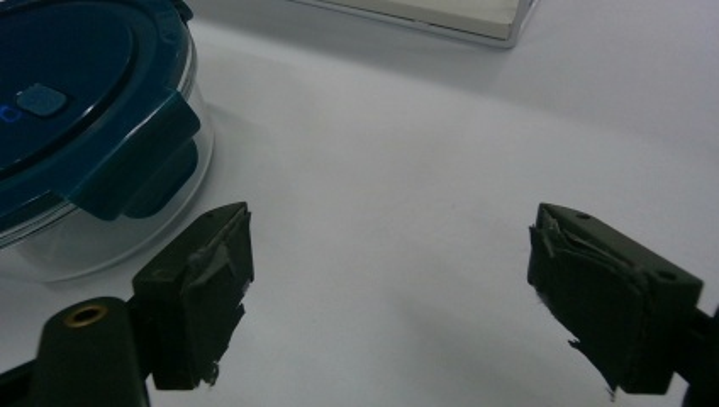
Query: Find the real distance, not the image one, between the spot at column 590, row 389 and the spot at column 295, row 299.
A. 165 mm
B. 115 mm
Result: B
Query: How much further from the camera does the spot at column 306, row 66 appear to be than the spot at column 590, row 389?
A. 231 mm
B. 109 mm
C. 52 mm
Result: B
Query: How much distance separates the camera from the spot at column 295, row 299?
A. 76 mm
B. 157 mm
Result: B
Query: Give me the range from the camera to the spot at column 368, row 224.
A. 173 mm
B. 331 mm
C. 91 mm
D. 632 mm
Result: A
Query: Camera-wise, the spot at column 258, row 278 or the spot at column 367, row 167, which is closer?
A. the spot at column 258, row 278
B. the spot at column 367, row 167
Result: A
